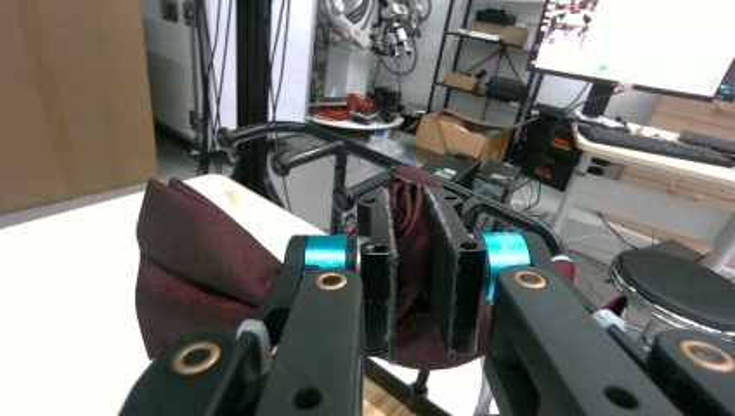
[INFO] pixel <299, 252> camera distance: 0.08 meters
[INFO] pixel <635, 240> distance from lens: 2.08 meters
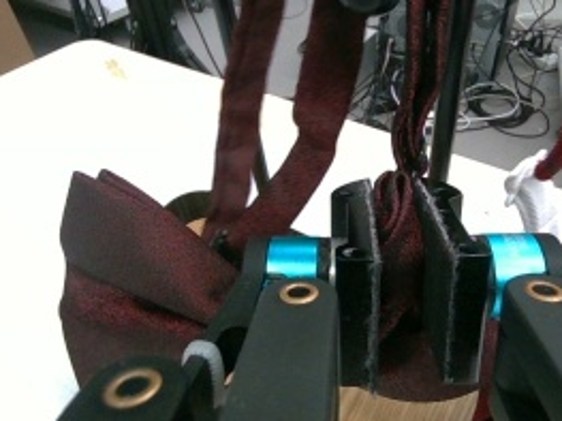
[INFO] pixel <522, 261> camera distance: 0.07 meters
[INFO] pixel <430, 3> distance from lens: 0.11 meters
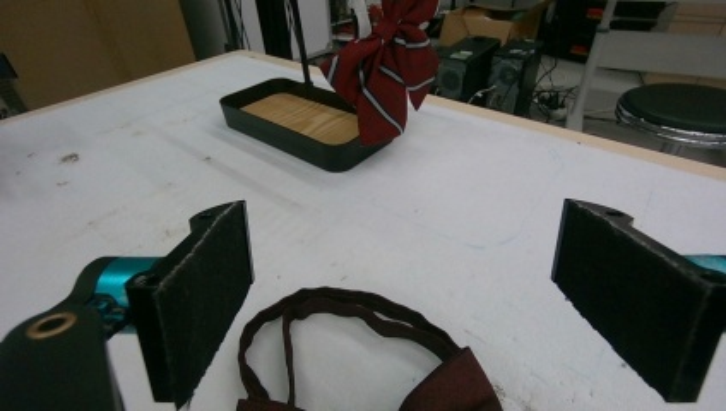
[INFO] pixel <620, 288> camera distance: 0.08 meters
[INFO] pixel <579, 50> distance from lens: 2.43 meters
